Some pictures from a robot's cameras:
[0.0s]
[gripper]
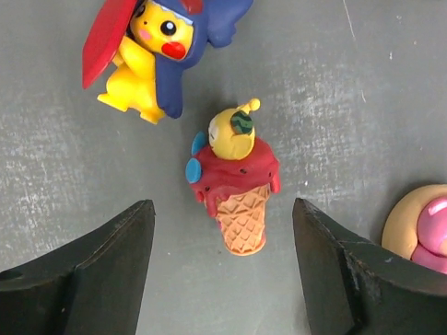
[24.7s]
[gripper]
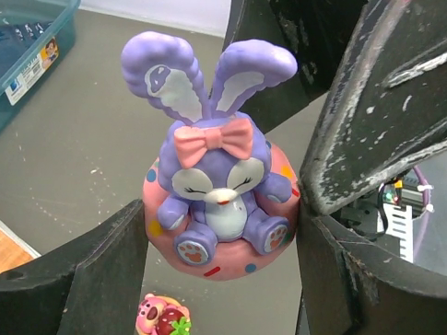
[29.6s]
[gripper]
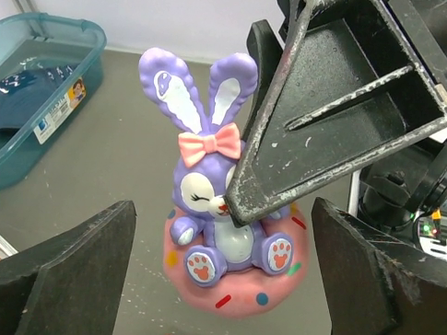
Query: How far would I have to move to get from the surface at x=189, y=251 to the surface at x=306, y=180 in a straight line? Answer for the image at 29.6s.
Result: About 5.3 centimetres, straight-line.
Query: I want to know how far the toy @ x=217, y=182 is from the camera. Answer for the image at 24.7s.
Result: Estimated at 10.8 centimetres.
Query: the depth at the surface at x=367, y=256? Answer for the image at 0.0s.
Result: I'd estimate 8.8 centimetres.
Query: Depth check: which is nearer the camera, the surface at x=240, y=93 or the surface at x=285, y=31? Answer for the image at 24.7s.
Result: Should be the surface at x=240, y=93.
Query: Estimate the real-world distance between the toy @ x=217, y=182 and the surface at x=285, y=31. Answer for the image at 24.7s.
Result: About 9.5 centimetres.
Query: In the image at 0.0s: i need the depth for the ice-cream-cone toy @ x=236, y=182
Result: It's roughly 14.9 centimetres from the lens.
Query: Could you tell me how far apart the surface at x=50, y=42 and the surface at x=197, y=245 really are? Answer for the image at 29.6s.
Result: About 72.7 centimetres, straight-line.
